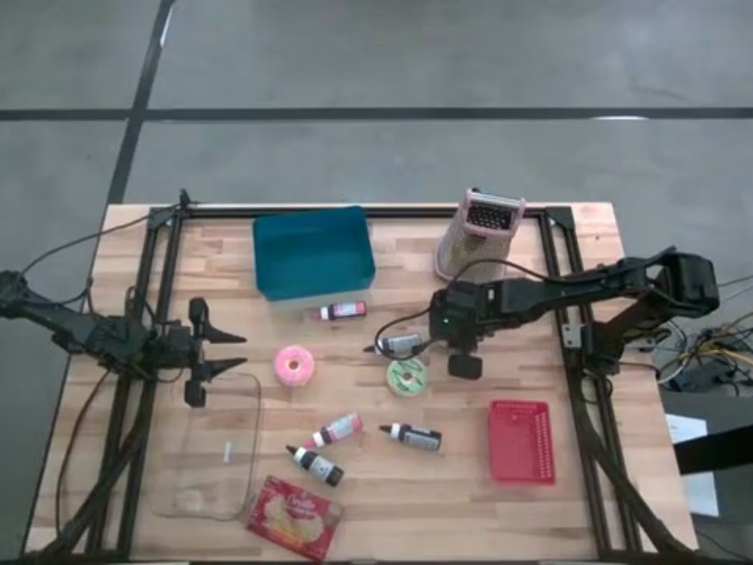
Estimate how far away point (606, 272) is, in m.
0.707
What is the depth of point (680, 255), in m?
0.693
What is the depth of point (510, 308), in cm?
78.6
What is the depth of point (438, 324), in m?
0.929
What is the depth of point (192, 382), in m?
0.832
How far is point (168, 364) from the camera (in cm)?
85.5
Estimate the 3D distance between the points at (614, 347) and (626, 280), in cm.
24.1
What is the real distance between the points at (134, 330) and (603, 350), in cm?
79.2
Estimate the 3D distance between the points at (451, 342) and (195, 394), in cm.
48.2
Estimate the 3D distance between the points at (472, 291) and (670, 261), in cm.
35.3
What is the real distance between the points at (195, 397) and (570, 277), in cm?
62.0
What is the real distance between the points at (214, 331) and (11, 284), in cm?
35.9
